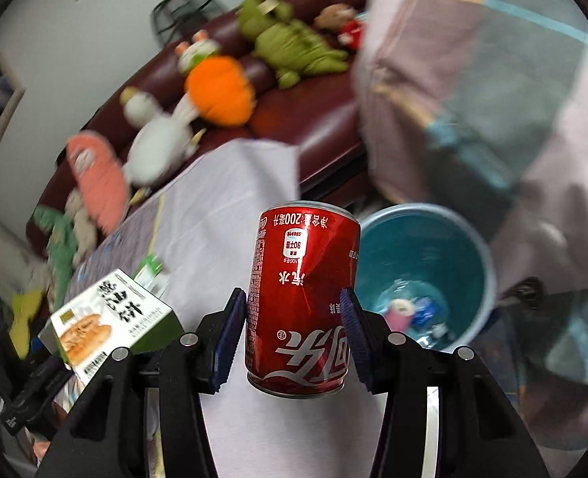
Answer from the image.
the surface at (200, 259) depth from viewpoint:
37.8cm.
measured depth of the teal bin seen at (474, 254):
27.1cm.
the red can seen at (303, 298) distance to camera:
10.3cm.
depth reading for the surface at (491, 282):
22.6cm.
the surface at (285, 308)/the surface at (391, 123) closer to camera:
The surface at (285, 308).
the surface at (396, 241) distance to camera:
38.9cm.
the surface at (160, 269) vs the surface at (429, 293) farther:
The surface at (429, 293).
